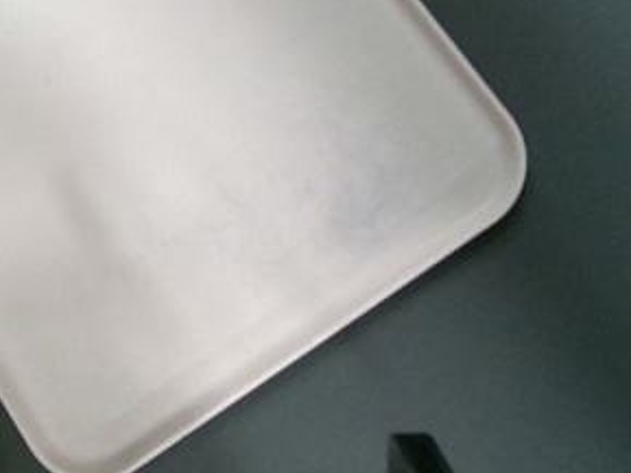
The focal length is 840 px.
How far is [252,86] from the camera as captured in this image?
1.338 feet

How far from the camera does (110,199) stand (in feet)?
1.333

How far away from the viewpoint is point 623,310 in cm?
40.6

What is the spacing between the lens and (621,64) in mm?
408

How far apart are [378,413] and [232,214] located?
114mm

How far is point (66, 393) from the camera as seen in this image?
40.3cm

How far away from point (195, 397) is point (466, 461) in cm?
12.6

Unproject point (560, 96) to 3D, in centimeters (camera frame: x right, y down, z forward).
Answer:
(11.2, -6.6, 40.8)

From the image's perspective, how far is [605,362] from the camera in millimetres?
405

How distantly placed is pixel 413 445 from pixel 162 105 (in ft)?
0.983

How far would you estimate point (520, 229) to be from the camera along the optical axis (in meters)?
0.407

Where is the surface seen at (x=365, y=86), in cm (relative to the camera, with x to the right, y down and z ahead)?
(2.3, -7.3, 40.8)

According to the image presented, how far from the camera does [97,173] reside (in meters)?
0.407

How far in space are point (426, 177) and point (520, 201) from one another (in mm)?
44

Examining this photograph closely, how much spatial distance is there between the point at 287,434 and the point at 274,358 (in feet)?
0.117

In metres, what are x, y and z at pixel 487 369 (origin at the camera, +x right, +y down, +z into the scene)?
(0.076, 0.060, 0.405)

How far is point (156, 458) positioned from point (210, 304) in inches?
3.08

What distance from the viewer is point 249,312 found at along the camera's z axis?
1.328 feet
